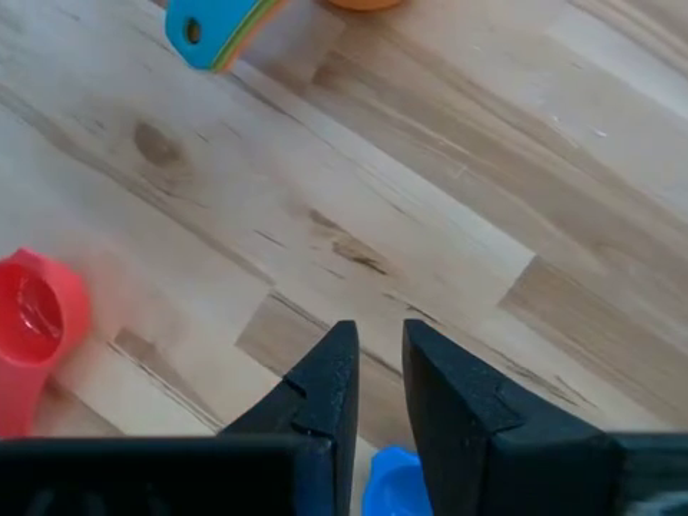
- i need the depth for the spot at <343, 149>
- 9.7 inches.
- i need the depth for the spot at <32, 261>
- 9.6 inches.
- i need the depth for the spot at <63, 136>
- 10.7 inches.
- i need the depth for the spot at <245, 273>
- 10.2 inches.
- i need the depth for the spot at <525, 404>
- 2.6 inches.
